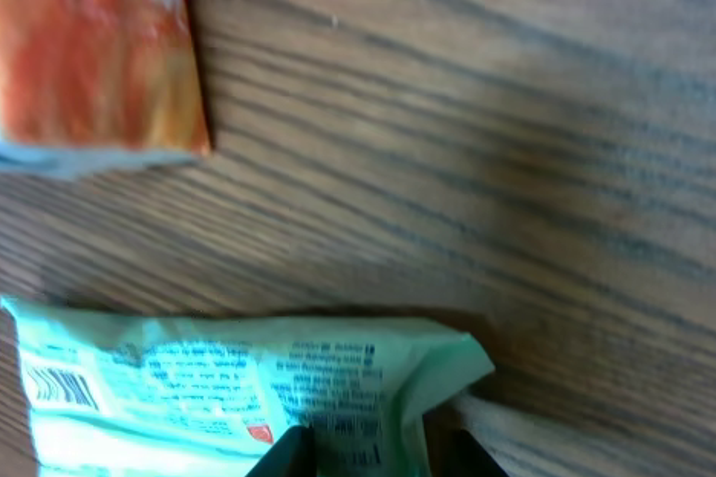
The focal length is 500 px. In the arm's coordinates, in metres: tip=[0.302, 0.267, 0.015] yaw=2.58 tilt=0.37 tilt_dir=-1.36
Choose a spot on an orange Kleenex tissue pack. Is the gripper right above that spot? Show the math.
Orange Kleenex tissue pack: at (48, 83)
Going straight down, the gripper lands at: (381, 453)
Error right in the picture ≈ -0.052 m
Error up in the picture ≈ 0.066 m
Picture right, in the arm's axes = (cos(yaw), sin(yaw)) = (cos(2.58), sin(2.58)) = (-0.846, 0.533)
Picture up, in the arm's axes = (-sin(yaw), cos(yaw)) = (-0.533, -0.846)
Move = error right × picture right + error up × picture up = -0.052 × (-0.846, 0.533) + 0.066 × (-0.533, -0.846) = (0.009, -0.084) m
New position = tip + move = (0.302, 0.267) + (0.009, -0.084) = (0.311, 0.183) m
Length of the move = √(0.009² + (-0.084)²) = 0.084 m
Lined up (within 0.02 m)? 0.084 ≥ 0.02, so no
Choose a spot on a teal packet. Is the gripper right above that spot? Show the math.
Teal packet: at (167, 396)
Going straight down, the gripper lands at: (381, 453)
Error right in the picture ≈ -0.048 m
Error up in the picture ≈ 0.005 m
Picture right, in the arm's axes = (cos(yaw), sin(yaw)) = (cos(2.58), sin(2.58)) = (-0.846, 0.533)
Picture up, in the arm's axes = (-sin(yaw), cos(yaw)) = (-0.533, -0.846)
Move = error right × picture right + error up × picture up = -0.048 × (-0.846, 0.533) + 0.005 × (-0.533, -0.846) = (0.038, -0.030) m
New position = tip + move = (0.302, 0.267) + (0.038, -0.030) = (0.340, 0.237) m
Length of the move = √(0.038² + (-0.030)²) = 0.048 m
Lined up (within 0.02 m)? 0.048 ≥ 0.02, so no
